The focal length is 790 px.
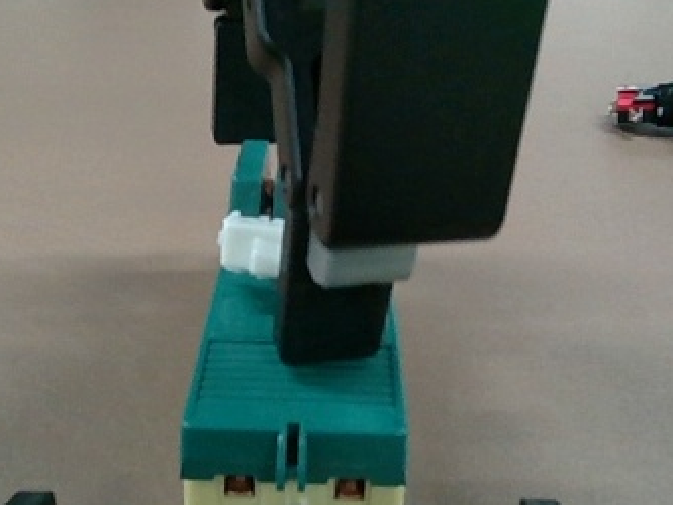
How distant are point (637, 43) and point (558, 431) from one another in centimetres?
42.9

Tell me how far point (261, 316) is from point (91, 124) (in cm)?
22.1

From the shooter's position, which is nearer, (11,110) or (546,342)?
(546,342)

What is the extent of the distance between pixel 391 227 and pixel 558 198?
19.8 cm

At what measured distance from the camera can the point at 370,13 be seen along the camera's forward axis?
0.110 m

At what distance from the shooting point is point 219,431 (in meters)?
0.144

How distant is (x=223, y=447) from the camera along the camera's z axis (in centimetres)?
14.6

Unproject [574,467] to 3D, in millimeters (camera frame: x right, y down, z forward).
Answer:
(54, 49, 179)

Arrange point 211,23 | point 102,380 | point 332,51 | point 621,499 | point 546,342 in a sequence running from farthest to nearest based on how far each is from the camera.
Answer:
point 211,23 → point 546,342 → point 102,380 → point 621,499 → point 332,51

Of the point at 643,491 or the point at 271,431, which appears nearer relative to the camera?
the point at 271,431

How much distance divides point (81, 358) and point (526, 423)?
0.116 metres

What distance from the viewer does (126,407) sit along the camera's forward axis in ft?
0.626

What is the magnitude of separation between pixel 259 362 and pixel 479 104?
72 millimetres

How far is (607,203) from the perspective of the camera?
306mm

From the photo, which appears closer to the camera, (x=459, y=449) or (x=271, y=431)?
(x=271, y=431)

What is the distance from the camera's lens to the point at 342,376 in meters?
0.158

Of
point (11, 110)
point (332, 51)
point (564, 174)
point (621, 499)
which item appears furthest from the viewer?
point (11, 110)

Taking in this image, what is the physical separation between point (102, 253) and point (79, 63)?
0.742 ft

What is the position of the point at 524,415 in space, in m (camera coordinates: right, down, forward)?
(0.047, 0.040, 0.194)

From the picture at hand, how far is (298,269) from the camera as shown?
5.83 inches

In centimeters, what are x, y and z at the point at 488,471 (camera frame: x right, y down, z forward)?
(3.4, 4.9, 17.7)

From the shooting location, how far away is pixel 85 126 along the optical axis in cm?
35.6

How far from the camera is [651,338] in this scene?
0.227m
